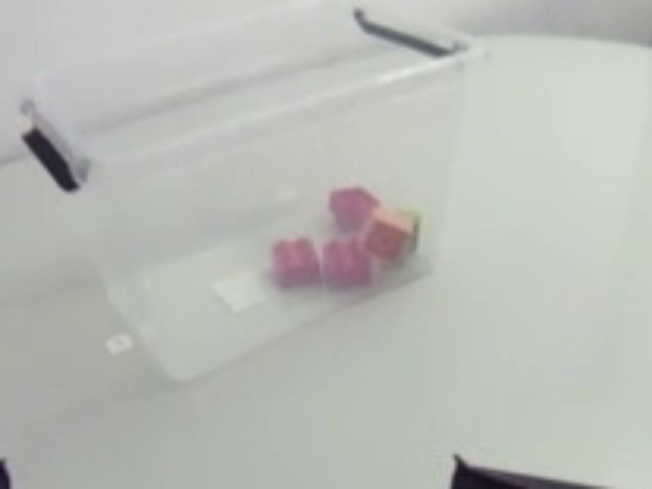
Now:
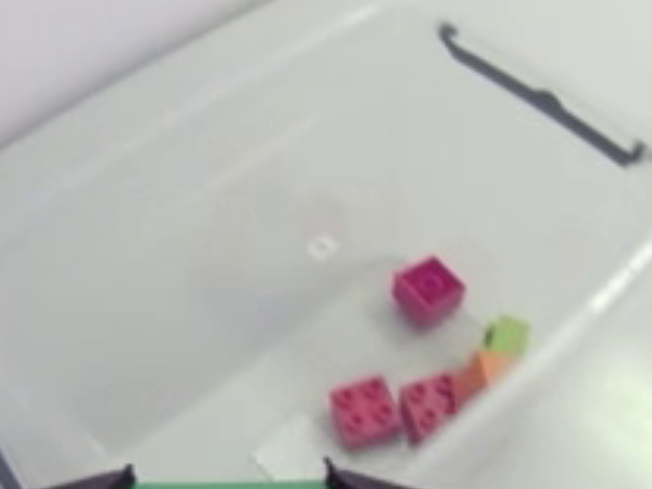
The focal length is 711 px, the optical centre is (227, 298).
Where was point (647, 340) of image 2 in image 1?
[525, 250]
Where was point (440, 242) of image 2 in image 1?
[365, 178]
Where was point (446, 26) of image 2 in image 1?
[357, 10]
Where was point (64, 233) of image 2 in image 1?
[113, 77]
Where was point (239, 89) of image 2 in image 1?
[227, 26]
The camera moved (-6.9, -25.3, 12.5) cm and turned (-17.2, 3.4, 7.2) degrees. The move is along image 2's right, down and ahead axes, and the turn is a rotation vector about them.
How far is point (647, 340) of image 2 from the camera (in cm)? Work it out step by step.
Match in image 1: (525, 250)
Lens distortion: too large to triangulate
Estimated depth ≈ 38.9 cm
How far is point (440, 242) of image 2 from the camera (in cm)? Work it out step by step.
Match in image 1: (365, 178)
Lens distortion: too large to triangulate
Estimated depth ≈ 41.5 cm
